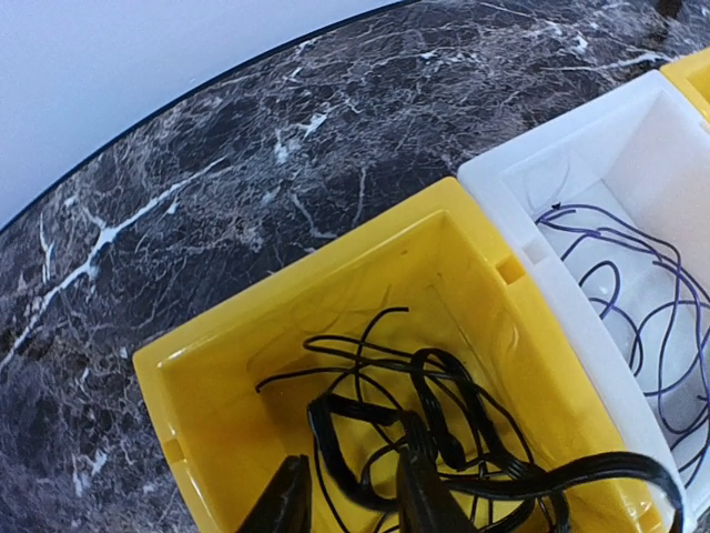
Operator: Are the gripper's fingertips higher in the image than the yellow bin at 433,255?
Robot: No.
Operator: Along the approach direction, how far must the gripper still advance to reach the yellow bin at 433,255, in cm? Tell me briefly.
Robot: About 6.2 centimeters along the axis.
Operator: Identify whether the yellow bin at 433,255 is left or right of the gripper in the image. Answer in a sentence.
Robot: It's right for the yellow bin at 433,255.
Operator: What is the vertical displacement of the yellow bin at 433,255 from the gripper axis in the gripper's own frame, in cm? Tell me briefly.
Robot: About 3.6 centimeters up.
